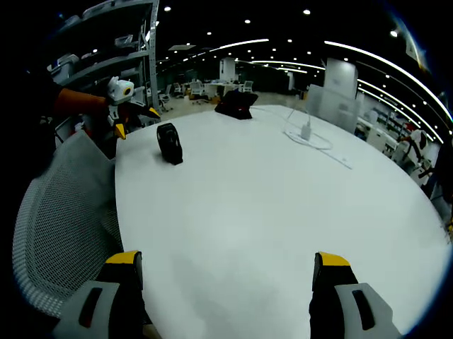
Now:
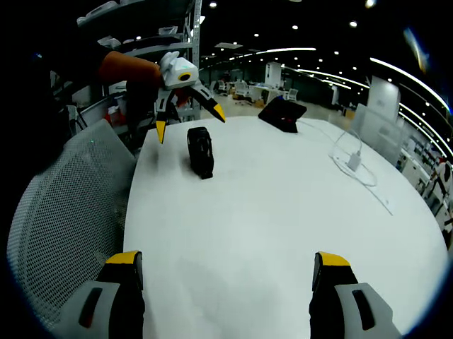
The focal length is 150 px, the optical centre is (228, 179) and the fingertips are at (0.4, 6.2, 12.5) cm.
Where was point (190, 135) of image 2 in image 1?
[159, 131]
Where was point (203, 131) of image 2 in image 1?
[170, 125]
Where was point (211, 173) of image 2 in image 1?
[181, 158]
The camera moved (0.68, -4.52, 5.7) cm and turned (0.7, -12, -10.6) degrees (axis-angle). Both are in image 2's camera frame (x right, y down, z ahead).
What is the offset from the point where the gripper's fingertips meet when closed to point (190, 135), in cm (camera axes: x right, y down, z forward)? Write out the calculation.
Same point in image 1: (159, 131)
Lens distortion: too large to triangulate
Depth by eye ~ 30.8 cm
Right of the camera ~ -8.2 cm
Down from the camera ~ -9.4 cm
From the fingertips = (right, down, depth) - fingertips = (-8.2, -9.4, 30.8) - (0.4, 6.2, 12.5) = (-8.6, -15.6, 18.3) cm
Is that point where the fingertips would close? no
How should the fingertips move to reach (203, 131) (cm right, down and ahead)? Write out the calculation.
Same point in image 1: (170, 125)
Lens distortion: too large to triangulate
Depth by eye ~ 30.7 cm
Right of the camera ~ -5.3 cm
Down from the camera ~ -10.4 cm
From the fingertips = (right, down, depth) - fingertips = (-5.3, -10.4, 30.7) - (0.4, 6.2, 12.5) = (-5.7, -16.6, 18.2) cm
Is that point where the fingertips would close? no
